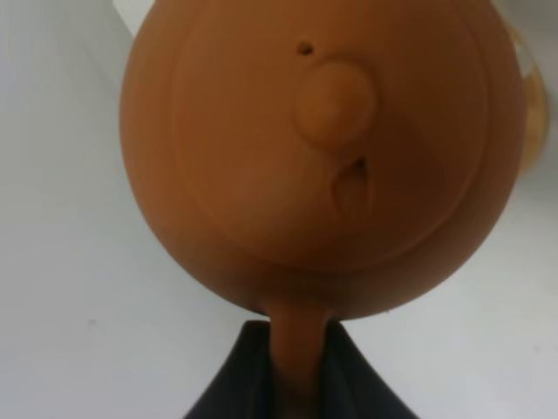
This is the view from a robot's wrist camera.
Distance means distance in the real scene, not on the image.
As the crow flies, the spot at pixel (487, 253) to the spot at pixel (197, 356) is 25.6 cm.
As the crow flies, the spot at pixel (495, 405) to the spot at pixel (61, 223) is 30.1 cm.
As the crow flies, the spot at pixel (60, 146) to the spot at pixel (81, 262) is 8.5 cm.
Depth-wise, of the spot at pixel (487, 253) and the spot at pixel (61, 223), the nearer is the spot at pixel (487, 253).
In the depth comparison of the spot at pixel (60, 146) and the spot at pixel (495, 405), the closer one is the spot at pixel (495, 405).
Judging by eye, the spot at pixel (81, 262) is 38.4 cm from the camera.
